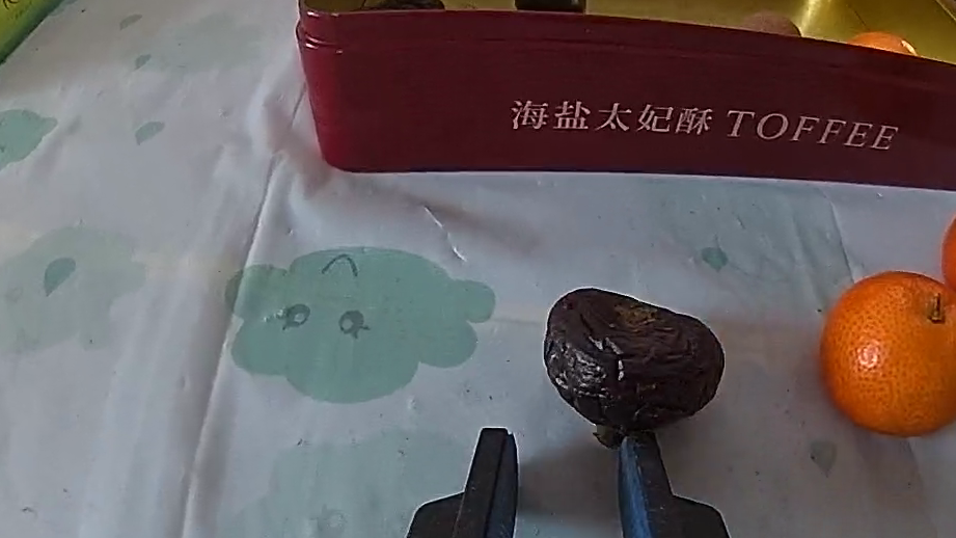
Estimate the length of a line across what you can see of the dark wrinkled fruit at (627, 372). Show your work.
True size ~ 3.3 cm
Edge pixels: (544, 346), (710, 399)
Apparent size = sqrt((710 - 544)**2 + (399 - 346)**2) = 174 px
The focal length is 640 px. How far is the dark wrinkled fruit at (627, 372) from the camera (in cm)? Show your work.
Depth = focal length * true size / apparent size = 640 * 3.3 / 174 = 12.1 cm
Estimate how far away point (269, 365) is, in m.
0.138
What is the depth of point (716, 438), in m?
0.137
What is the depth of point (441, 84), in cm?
15.9
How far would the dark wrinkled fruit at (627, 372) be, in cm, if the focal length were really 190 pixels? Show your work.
Depth = focal length * true size / apparent size = 190 * 3.3 / 174 = 3.6 cm
